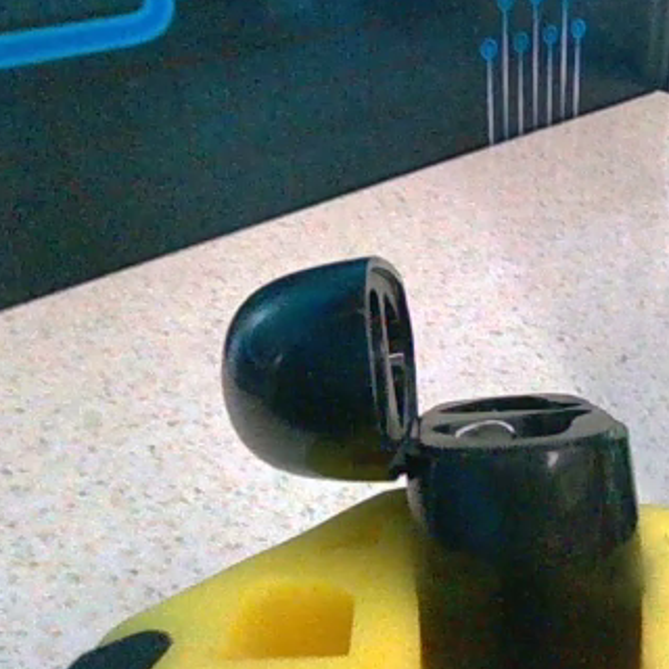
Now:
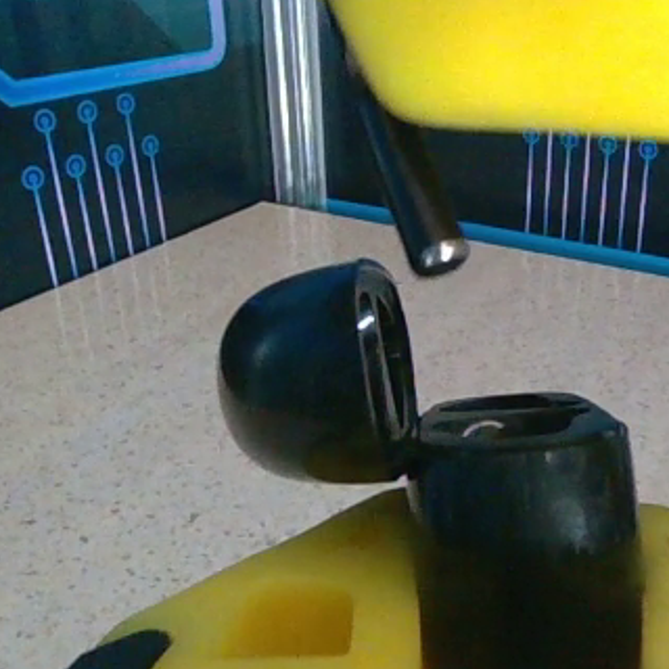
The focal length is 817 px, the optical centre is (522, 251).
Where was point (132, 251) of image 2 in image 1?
[550, 122]
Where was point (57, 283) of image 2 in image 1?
[492, 142]
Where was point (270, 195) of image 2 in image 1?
[666, 85]
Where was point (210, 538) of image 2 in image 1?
[636, 377]
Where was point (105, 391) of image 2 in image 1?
[540, 240]
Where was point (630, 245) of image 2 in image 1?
out of view
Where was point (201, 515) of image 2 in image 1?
[628, 357]
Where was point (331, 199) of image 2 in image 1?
out of view
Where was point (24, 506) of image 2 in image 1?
[489, 319]
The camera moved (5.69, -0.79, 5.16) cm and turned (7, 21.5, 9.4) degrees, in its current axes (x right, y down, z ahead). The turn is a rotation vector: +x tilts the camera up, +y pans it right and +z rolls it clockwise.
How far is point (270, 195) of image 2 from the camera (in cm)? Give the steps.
In image 1: (666, 85)
Lens distortion: small
With the camera's turn undone = (666, 85) rotated by (-7, -21.5, -9.4) degrees = (336, 191)
Disparity in x = 336 - 270 = 66 px
Pixels from centre = 336 - 522 = -186 px
Depth = (focal length * move right - pixels from centre * move ahead) / disparity = (817 * 5.69 - (-186) * 5.16) / 66 = (4648.73 - (-959.76)) / 66 = 5608.49 / 66 = 85.0 cm
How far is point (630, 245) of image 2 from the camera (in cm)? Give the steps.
In image 1: out of view, so can't triangulate
Estimated depth: about 74.6 cm
